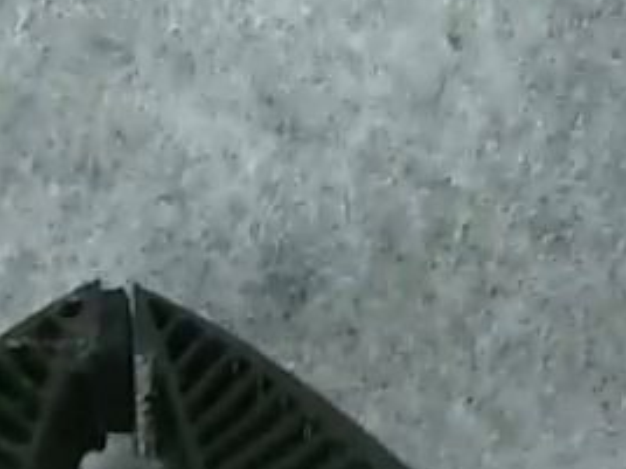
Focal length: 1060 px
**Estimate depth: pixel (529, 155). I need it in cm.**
around 14.5 centimetres

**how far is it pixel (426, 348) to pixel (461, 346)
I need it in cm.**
around 0.5 centimetres

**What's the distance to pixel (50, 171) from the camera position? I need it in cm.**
around 13.0 centimetres

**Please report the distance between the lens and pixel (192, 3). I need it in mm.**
around 134 millimetres

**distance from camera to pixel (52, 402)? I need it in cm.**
around 10.1 centimetres

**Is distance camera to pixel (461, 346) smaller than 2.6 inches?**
no

